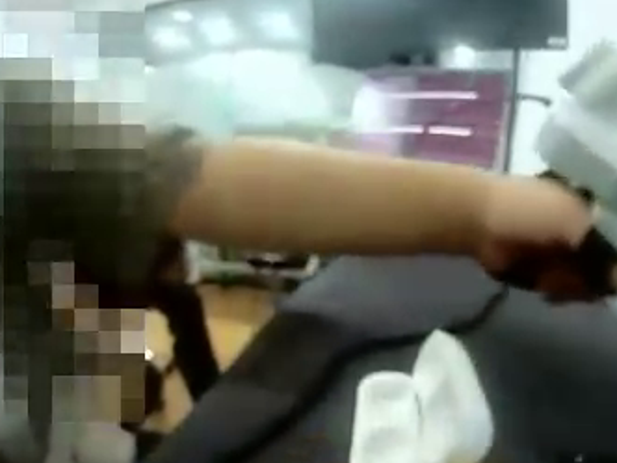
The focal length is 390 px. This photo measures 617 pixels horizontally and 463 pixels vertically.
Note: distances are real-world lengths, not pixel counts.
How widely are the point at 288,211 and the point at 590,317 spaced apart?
287mm

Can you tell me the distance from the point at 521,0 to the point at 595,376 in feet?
2.104

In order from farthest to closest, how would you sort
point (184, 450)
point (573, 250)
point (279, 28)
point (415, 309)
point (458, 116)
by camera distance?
point (279, 28)
point (458, 116)
point (415, 309)
point (573, 250)
point (184, 450)

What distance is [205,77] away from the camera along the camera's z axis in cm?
271.0

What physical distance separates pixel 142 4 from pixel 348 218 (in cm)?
353.4

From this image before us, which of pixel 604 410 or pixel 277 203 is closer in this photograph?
pixel 604 410

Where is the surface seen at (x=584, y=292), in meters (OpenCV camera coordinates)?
(0.147, 0.029, 0.172)

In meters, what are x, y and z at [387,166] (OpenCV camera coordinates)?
(0.044, -0.038, 0.221)

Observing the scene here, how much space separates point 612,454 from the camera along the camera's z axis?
10.6 centimetres

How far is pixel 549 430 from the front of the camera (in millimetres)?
130

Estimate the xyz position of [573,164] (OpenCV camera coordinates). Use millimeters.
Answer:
(117, -36, 149)

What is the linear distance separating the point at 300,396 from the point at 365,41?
87.0 cm

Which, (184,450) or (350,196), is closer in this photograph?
(184,450)

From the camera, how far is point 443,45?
0.694 m

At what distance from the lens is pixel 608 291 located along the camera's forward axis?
137 mm

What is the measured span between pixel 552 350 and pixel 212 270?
255.4 cm

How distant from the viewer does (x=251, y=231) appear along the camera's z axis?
0.783 ft

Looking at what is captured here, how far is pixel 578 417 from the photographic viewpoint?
137 mm

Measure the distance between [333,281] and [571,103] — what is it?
263mm

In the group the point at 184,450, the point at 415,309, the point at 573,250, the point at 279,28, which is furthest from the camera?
the point at 279,28

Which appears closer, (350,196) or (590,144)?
(590,144)

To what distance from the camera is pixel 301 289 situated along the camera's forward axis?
337 mm

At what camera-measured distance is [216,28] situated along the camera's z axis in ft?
8.714
